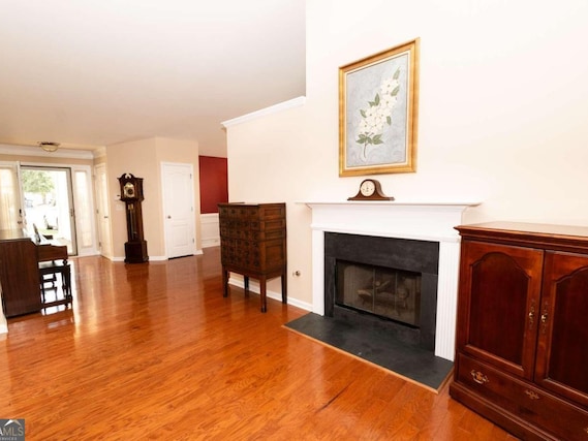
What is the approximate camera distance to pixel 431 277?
7.72 ft

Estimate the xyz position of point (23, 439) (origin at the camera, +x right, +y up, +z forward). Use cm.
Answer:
(-150, -122, 159)

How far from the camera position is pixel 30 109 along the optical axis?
4181mm

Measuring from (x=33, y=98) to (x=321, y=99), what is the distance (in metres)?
3.85

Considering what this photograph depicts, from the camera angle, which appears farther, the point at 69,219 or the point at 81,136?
the point at 69,219

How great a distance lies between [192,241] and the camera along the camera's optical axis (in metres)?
6.84

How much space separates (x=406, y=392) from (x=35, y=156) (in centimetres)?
831

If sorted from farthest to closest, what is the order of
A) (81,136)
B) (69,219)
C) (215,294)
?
(69,219)
(81,136)
(215,294)

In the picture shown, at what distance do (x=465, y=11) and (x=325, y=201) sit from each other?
1772 mm

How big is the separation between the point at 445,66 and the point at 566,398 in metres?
2.16

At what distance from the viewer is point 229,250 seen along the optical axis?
374cm

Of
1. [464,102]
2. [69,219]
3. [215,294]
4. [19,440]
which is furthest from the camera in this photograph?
[69,219]

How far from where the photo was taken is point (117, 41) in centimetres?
275

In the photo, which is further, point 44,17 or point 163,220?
point 163,220

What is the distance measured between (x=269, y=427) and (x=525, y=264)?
5.51 ft

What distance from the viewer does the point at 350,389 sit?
201cm

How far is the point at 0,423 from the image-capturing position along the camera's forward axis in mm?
1713

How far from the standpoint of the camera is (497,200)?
2056mm

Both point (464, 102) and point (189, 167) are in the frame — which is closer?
point (464, 102)

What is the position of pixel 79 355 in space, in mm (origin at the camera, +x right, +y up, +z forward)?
(-1827, -1150, 2443)

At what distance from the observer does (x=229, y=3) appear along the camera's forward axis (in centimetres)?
240

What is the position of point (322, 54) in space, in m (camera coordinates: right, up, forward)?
(0.29, 1.66, 2.92)

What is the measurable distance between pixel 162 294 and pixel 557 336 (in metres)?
4.06
